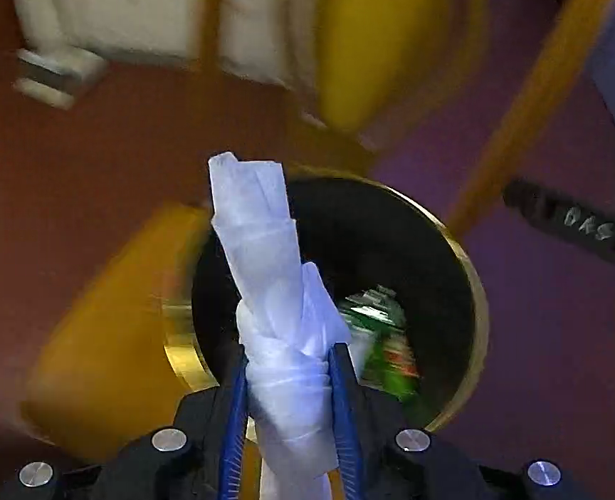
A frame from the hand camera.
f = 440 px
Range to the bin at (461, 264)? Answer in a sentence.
Looking through the camera, the bin at (461, 264) is about 0.35 m away.
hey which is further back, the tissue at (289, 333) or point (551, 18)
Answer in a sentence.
Out of the tissue at (289, 333) and point (551, 18), the one further from the camera is point (551, 18).
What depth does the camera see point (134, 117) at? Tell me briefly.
Point (134, 117) has a depth from the camera of 1.26 m.
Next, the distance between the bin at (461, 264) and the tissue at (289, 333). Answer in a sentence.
Going straight from the bin at (461, 264) to the tissue at (289, 333) covers 0.26 m.
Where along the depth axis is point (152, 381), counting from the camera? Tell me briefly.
The camera is separated from point (152, 381) by 0.49 m.
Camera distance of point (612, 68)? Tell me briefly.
Measured from the camera, point (612, 68) is 1.77 m away.
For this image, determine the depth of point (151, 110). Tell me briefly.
From the lens, point (151, 110) is about 1.28 m away.
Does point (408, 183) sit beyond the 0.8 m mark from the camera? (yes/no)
yes
